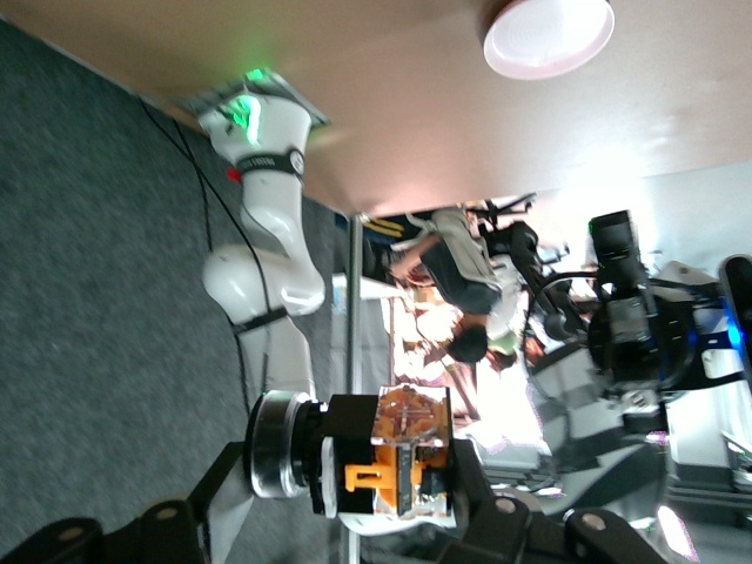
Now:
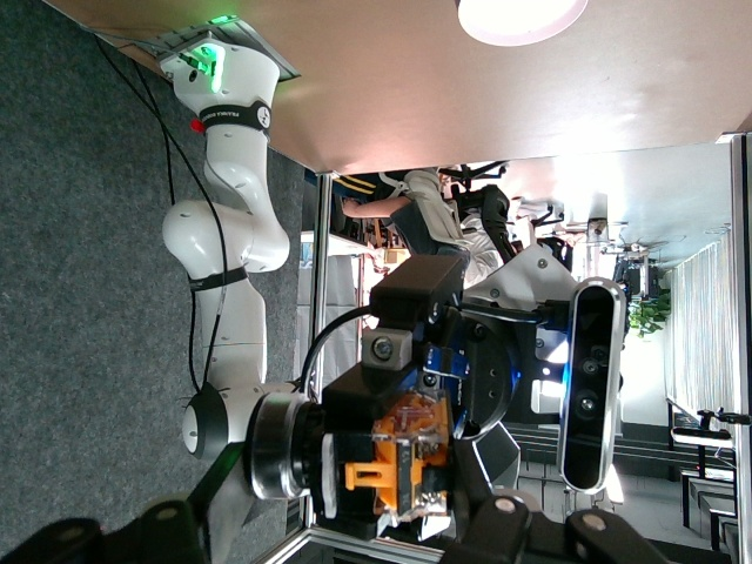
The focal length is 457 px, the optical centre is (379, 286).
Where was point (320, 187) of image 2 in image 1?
[350, 230]
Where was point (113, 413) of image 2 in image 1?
[153, 462]
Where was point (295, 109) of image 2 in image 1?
[326, 155]
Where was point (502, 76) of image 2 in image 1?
[528, 110]
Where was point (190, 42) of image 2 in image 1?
[227, 98]
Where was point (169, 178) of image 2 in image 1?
[207, 226]
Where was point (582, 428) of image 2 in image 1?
moved
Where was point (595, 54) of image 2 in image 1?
[622, 81]
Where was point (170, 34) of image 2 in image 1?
[208, 92]
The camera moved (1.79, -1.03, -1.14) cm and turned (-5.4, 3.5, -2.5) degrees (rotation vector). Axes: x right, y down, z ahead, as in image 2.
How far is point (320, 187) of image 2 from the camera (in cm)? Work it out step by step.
In image 1: (350, 230)
Lens distortion: small
Corrected for the turn = (350, 230) rotated by (5.4, -3.5, 2.5) degrees = (325, 183)
Parallax in x = 325 - 320 = 5 px, too small to triangulate
Depth by eye ≈ 158.1 cm
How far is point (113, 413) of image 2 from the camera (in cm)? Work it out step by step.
In image 1: (153, 462)
Lens distortion: small
Corrected for the turn = (153, 462) rotated by (5.4, -3.5, 2.5) degrees = (118, 409)
Parallax in x = 118 - 113 = 5 px, too small to triangulate
Depth by eye ≈ 92.2 cm
